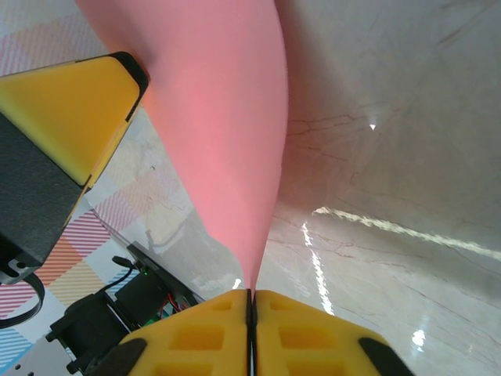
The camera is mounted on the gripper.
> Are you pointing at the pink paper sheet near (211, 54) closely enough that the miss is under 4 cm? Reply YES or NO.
NO
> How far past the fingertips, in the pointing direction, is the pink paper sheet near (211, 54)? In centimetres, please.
2.9 cm
